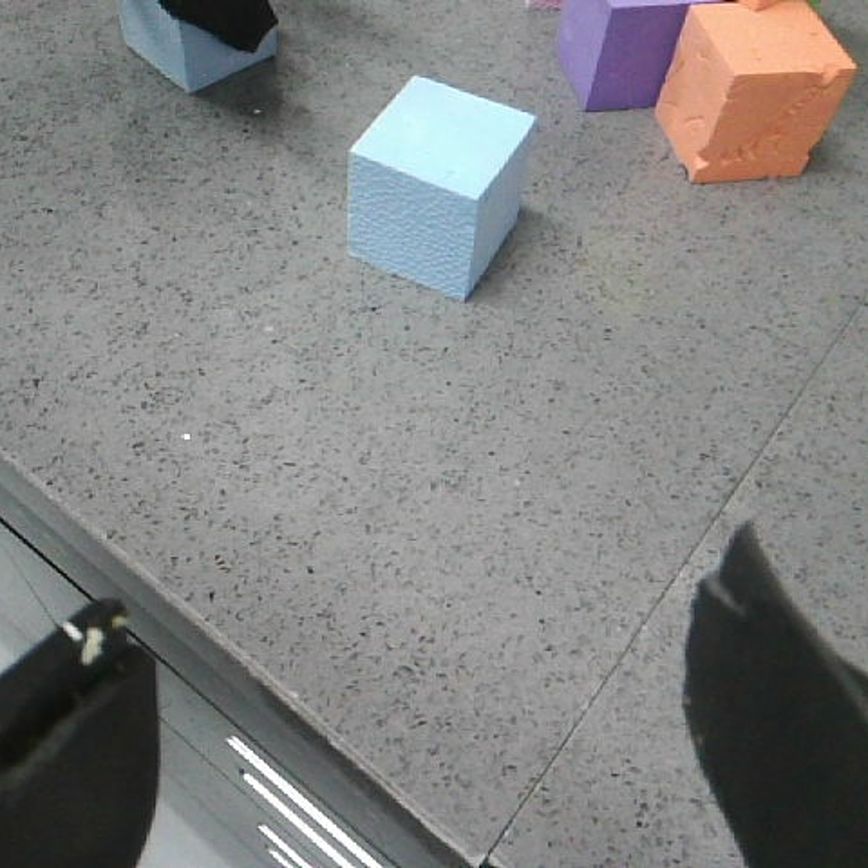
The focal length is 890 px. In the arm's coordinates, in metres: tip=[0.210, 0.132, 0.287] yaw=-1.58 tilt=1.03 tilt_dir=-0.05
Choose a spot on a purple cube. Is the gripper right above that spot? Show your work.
Purple cube: at (615, 44)
Where the gripper would land: below the image
Offset right in the image ≈ 0.117 m
Offset up in the image ≈ 0.380 m
Image right, in the arm's axes = (cos(yaw), sin(yaw)) = (cos(-1.58), sin(-1.58)) = (-0.009, -1.000)
Image up, in the arm's axes = (-sin(yaw), cos(yaw)) = (1.000, -0.009)
Move = offset right · image right + offset up · image up = 0.117 · (-0.009, -1.000) + 0.380 · (1.000, -0.009) = (0.379, -0.120) m
Target = tip + move = (0.210, 0.132) + (0.379, -0.120) = (0.589, 0.012) m
Length of the move = √(0.379² + (-0.120)²) = 0.398 m
Lined up (within 0.02 m)? 0.398 ≥ 0.02, so no
